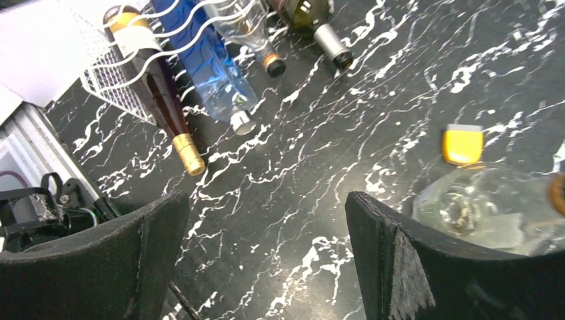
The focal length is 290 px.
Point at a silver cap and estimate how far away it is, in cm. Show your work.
Position in the image: (242, 123)
Endpoints: (236, 112), (248, 132)
Apparent size = √((248 − 236)² + (132 − 112)²) = 23 px
Real size ≈ 3.5 cm
Depth = focal length × real size ÷ apparent size = 290 × 3.5 ÷ 23 = 44.1 cm
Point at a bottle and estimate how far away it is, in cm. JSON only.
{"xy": [134, 37], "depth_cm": 46.8}
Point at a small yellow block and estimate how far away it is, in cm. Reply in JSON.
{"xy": [464, 141], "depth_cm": 38.3}
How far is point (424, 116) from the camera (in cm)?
42.2
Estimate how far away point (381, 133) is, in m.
0.431
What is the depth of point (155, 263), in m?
0.109
